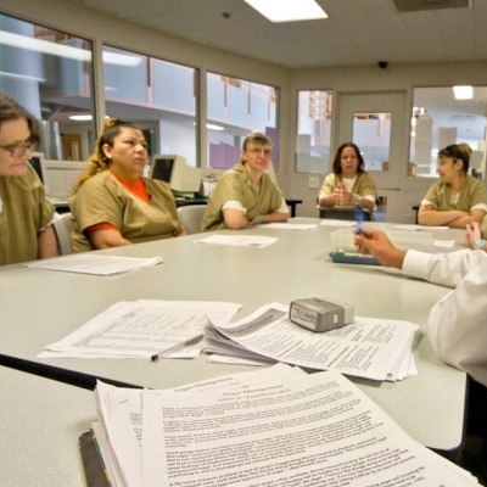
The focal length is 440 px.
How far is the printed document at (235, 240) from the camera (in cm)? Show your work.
Opposite edges: (197, 239), (276, 242)
Physical span ≈ 35.1 cm
Span in the image = √((276 − 197)² + (242 − 239)²) = 79 px
Depth = focal length × physical span / span in the image = 440 × 35.1 / 79 = 195.5 cm
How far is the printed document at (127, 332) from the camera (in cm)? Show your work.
Opposite edges: (38, 355), (241, 306)
Physical span ≈ 38.5 cm
Span in the image = √((241 − 38)² + (355 − 306)²) = 209 px
Depth = focal length × physical span / span in the image = 440 × 38.5 / 209 = 81.1 cm
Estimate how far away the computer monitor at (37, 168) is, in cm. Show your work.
Opposite edges: (40, 152), (42, 183)
Physical span ≈ 22.6 cm
Span in the image = √((42 − 40)² + (183 − 152)²) = 31 px
Depth = focal length × physical span / span in the image = 440 × 22.6 / 31 = 320.8 cm
